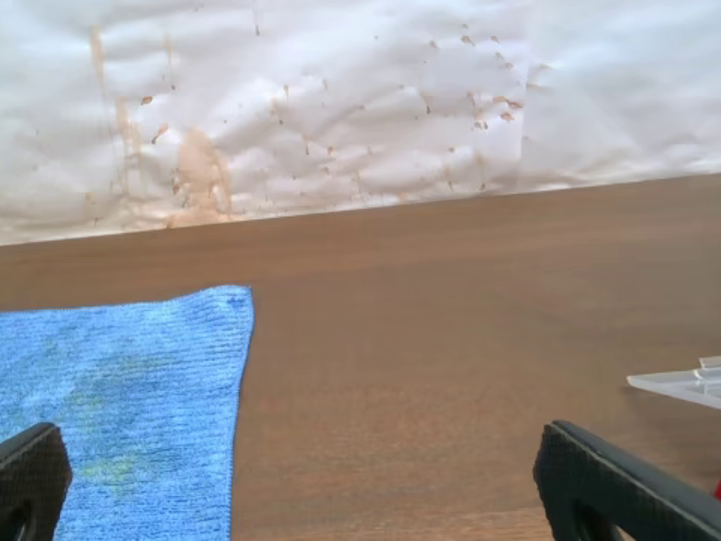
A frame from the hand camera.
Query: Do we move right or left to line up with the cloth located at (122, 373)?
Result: left
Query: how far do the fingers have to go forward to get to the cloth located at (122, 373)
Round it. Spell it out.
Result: twenty-two centimetres
